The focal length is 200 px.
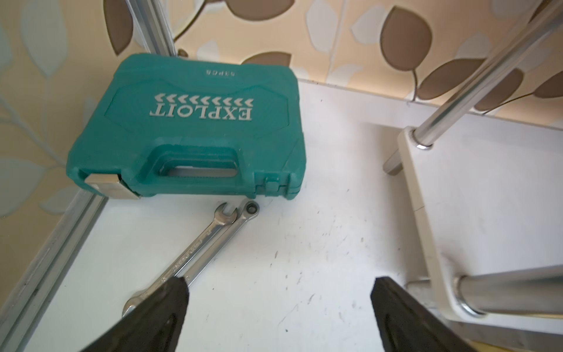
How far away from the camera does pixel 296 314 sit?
198mm

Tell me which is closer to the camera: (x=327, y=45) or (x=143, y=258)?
(x=143, y=258)

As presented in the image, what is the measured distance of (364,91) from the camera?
1.338 feet

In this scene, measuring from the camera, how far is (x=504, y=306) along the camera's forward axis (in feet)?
0.449

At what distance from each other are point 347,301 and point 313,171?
0.152 meters

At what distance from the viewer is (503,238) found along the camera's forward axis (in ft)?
0.628

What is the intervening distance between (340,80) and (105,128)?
388 mm

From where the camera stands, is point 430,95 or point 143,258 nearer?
point 143,258

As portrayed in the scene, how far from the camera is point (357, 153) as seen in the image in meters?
0.308

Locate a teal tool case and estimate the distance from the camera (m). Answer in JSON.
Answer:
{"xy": [189, 128], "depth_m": 0.222}

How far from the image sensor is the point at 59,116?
8.95 inches

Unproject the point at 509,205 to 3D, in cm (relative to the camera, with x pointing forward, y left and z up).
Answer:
(21.1, -24.8, -3.0)

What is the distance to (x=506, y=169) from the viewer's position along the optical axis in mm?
236

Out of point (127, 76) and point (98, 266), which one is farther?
point (127, 76)

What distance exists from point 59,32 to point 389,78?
1.611ft

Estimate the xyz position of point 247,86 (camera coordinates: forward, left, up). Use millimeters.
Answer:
(264, 44, 111)

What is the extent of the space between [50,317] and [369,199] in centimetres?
35.4

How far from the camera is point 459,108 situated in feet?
0.634
